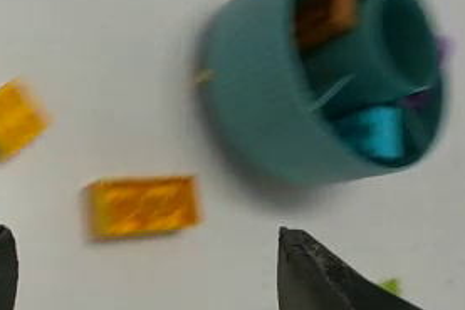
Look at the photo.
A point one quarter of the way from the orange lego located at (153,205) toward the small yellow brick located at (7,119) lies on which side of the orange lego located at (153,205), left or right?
left
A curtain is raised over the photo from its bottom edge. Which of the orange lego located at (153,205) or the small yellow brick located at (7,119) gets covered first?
the orange lego
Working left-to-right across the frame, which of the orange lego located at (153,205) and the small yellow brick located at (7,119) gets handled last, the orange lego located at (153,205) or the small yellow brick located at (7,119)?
the orange lego
